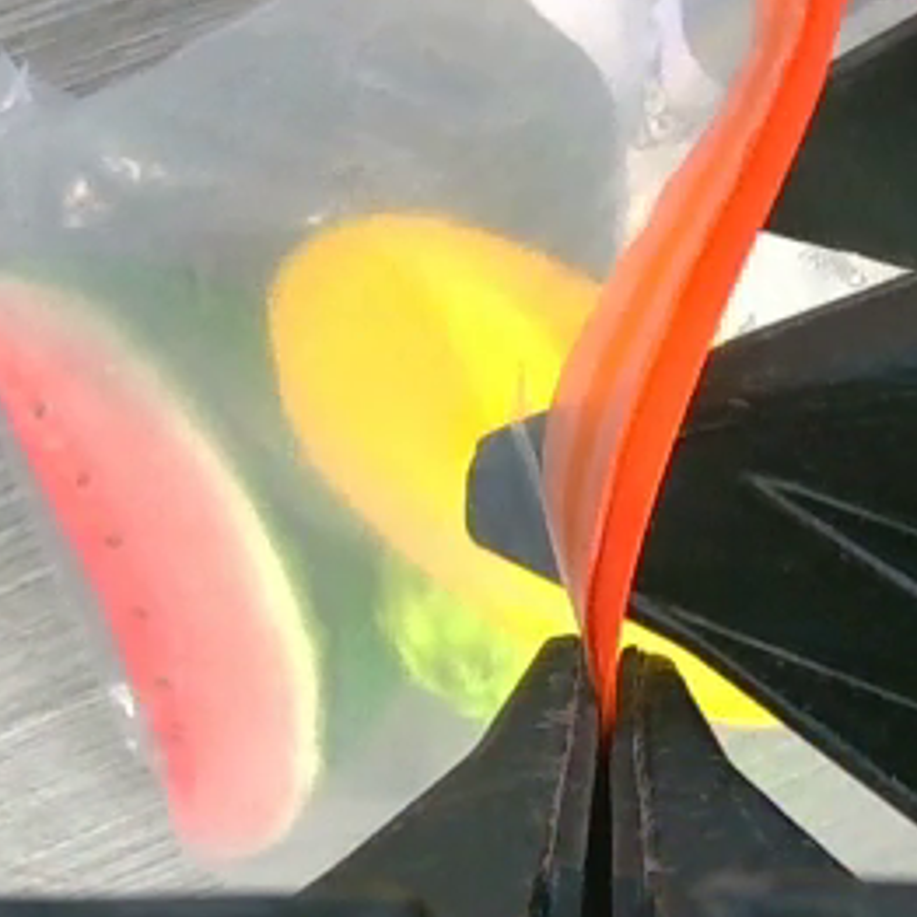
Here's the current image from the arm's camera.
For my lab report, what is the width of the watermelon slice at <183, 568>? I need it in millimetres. About 51 mm
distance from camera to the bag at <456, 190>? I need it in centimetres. About 36.6 cm
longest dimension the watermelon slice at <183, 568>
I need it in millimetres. About 154 mm
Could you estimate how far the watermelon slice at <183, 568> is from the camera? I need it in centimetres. About 36.4 cm
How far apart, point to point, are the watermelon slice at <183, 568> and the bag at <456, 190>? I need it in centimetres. About 12.4 cm
